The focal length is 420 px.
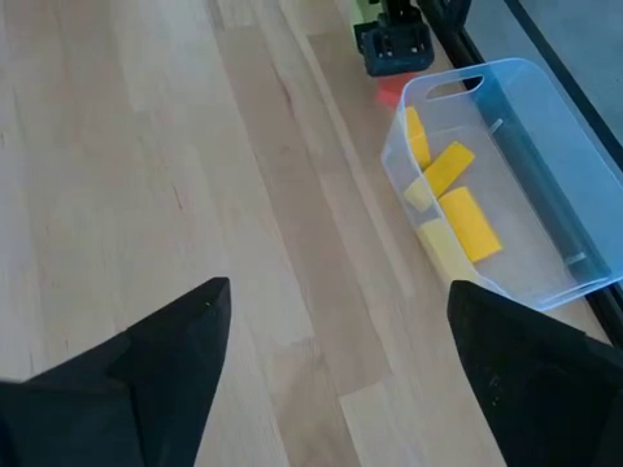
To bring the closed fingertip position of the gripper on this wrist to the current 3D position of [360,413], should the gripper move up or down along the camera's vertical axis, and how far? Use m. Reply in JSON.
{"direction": "down", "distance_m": 0.116}

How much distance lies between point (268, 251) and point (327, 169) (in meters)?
0.098

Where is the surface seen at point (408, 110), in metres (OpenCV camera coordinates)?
(0.082, -0.104, 0.353)

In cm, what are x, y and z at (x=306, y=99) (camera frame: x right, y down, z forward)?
(-0.5, -13.3, 41.2)

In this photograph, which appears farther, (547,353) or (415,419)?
(415,419)

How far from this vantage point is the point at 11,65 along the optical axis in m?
0.369

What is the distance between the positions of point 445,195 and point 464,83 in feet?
0.424

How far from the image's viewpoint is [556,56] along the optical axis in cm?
175.2

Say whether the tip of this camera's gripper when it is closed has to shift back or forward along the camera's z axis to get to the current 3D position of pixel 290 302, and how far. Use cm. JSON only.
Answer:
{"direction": "forward", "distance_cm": 22.4}

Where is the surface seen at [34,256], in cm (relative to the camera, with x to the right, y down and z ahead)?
(-21.2, 1.7, 31.1)

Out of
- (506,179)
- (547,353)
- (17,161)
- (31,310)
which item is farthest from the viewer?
(506,179)

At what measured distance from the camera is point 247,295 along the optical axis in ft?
1.081

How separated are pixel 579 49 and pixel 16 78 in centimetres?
211.0

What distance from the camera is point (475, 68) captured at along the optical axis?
0.362 metres

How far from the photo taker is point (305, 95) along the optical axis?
41.3cm

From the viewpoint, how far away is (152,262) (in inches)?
12.80

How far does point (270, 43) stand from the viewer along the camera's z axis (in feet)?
1.415

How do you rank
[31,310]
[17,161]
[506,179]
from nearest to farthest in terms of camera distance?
[31,310]
[17,161]
[506,179]

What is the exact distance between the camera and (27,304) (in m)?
0.298

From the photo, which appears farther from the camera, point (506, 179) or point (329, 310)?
point (506, 179)

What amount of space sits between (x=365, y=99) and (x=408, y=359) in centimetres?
25.6

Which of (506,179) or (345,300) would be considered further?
(506,179)

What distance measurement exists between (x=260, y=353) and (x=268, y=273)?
0.064 meters

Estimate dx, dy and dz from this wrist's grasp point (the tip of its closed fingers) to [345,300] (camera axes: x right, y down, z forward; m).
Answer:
(0.020, 0.036, 0.233)

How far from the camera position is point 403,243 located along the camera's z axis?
0.371 meters

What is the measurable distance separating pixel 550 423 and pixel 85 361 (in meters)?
0.075

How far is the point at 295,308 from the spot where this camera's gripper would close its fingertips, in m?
0.228
